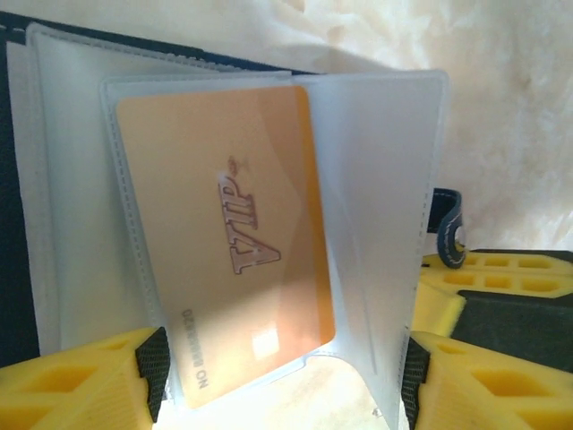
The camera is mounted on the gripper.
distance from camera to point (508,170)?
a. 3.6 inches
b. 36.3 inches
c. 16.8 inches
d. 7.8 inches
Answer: d
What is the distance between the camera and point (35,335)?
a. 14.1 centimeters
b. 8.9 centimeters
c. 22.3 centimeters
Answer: b
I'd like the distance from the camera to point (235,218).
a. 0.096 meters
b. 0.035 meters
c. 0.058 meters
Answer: a
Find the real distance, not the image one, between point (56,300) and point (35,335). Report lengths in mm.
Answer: 11 millimeters
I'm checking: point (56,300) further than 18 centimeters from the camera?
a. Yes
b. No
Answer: b
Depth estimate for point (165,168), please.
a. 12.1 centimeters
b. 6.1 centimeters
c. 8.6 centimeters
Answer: c
